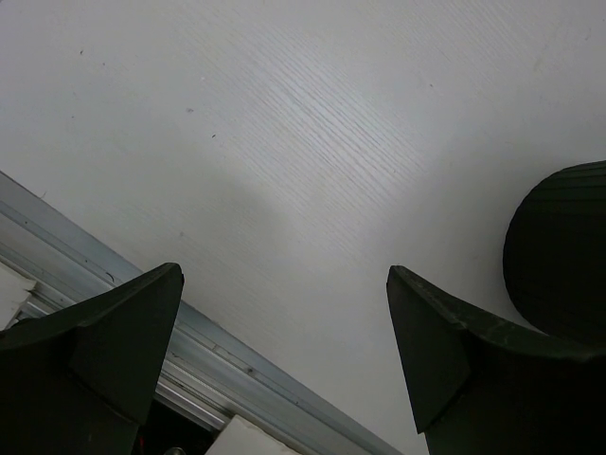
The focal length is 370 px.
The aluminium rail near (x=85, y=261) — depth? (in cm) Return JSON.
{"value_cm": 31.5}
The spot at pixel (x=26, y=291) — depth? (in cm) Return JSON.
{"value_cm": 29.9}
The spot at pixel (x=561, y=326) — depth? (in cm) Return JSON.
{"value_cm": 31.0}
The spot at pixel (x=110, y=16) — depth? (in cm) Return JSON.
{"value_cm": 29.0}
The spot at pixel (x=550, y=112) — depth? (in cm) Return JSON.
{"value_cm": 36.0}
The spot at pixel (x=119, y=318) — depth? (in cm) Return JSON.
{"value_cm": 10.0}
